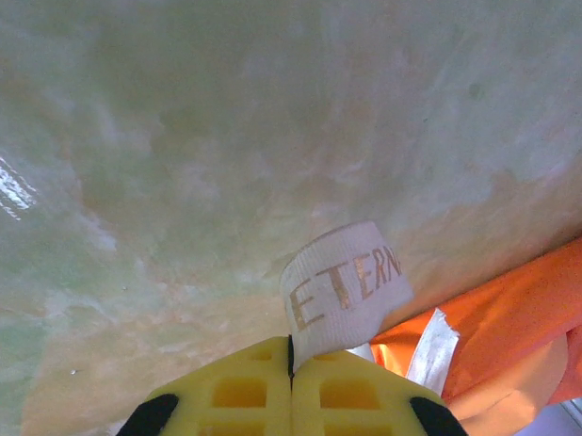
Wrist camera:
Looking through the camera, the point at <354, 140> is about 118 millimetres away.
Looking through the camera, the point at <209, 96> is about 87 millimetres away.
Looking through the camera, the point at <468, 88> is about 122 millimetres away.
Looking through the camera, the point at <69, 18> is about 65 millimetres away.
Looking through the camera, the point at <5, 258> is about 96 millimetres away.
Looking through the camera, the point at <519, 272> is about 279 millimetres away.
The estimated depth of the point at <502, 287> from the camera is 270 millimetres.
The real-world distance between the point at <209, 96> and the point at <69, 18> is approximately 31 millimetres.
